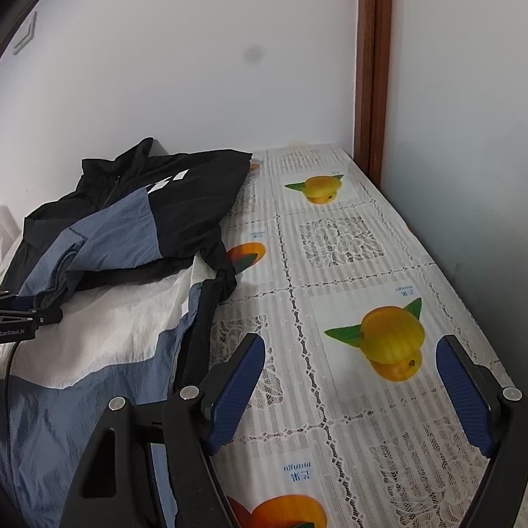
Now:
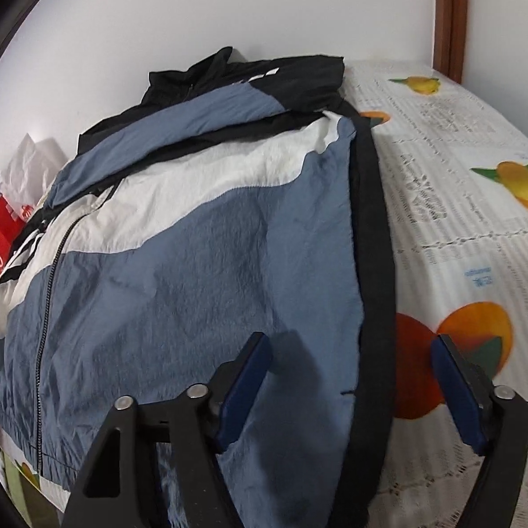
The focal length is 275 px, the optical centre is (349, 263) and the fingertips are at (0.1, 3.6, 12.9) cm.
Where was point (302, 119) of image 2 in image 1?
[178, 264]
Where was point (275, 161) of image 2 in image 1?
[140, 333]
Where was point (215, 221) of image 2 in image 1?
[97, 399]
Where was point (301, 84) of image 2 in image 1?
[188, 213]
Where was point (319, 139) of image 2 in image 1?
[177, 306]
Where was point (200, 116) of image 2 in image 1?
[103, 241]
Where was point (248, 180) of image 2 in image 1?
[119, 357]
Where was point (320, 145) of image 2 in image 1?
[176, 316]
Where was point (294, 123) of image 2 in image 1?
[171, 268]
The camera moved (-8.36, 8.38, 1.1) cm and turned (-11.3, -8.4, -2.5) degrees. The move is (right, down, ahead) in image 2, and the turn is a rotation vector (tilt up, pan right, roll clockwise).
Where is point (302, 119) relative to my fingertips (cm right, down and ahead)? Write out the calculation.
Same point in image 1: (178, 264)
Lens distortion: too large to triangulate
Depth: about 23.2 cm
Right of the camera: about -4.4 cm
Down from the camera: about -13.7 cm
Offset = (right, down, depth) - fingertips = (-4.4, -13.7, 23.2) - (0.1, 3.6, 12.9) = (-4.5, -17.3, 10.3) cm
Would closing now pinch that exact spot? no
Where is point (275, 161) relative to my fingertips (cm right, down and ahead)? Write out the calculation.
Same point in image 1: (140, 333)
Lens distortion: too large to triangulate
Depth: about 18.5 cm
Right of the camera: about -5.4 cm
Down from the camera: about -7.4 cm
Offset = (right, down, depth) - fingertips = (-5.4, -7.4, 18.5) - (0.1, 3.6, 12.9) = (-5.5, -11.0, 5.6) cm
Would closing now pinch that exact spot? no
